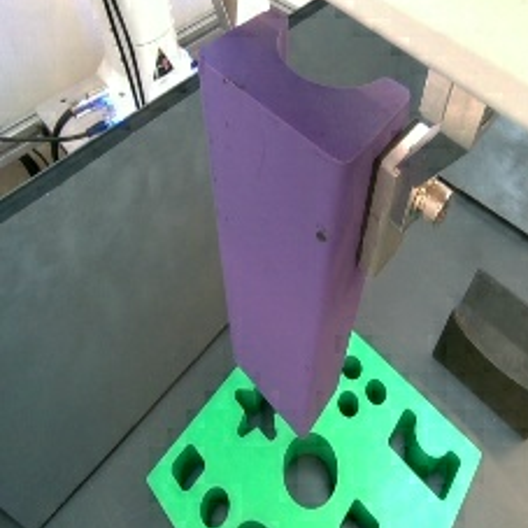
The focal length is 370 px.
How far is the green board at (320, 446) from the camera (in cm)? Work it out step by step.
True size: about 29.9 cm
Edge pixels: (170, 446), (475, 446)
Size in the image = 475 - 170 = 305 px
Depth = focal length * true size / size in the image = 370 * 29.9 / 305 = 36.3 cm
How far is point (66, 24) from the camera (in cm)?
79.1
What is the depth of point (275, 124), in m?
0.109
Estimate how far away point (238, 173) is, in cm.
13.8
